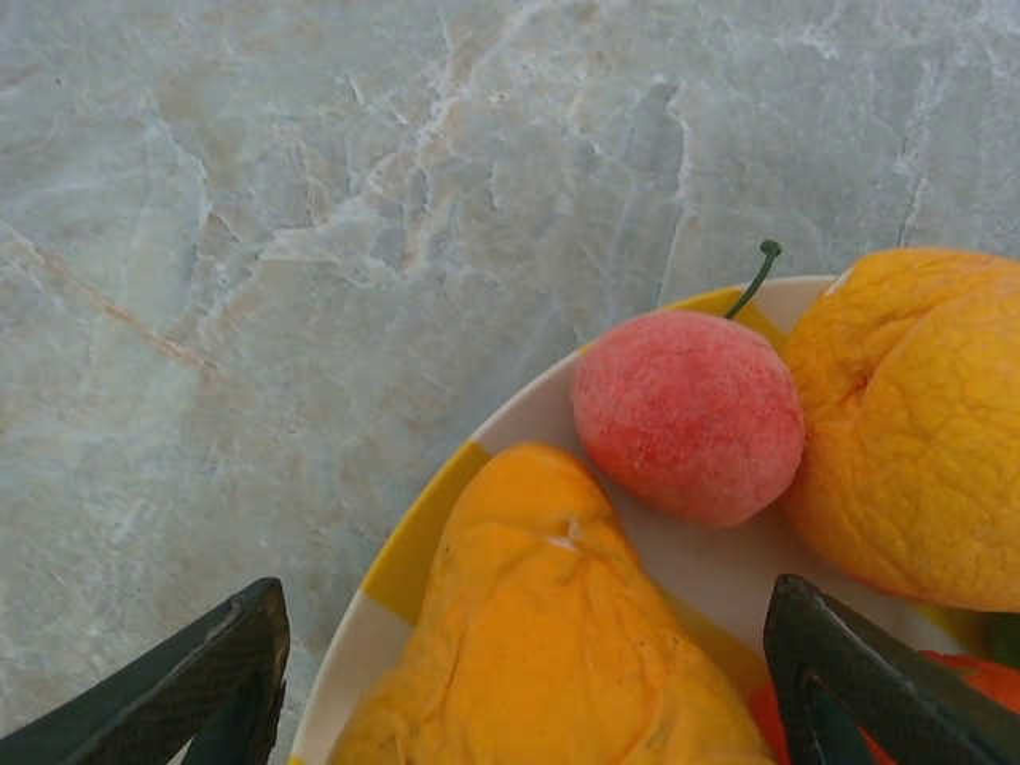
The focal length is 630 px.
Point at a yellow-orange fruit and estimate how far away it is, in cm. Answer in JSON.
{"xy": [550, 638], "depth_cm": 8.1}
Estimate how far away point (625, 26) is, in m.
0.172
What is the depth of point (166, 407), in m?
0.132
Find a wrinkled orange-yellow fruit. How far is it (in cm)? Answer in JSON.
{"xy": [909, 431], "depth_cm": 9.4}
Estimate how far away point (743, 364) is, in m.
0.103
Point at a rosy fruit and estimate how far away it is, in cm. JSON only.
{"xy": [689, 415], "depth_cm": 10.0}
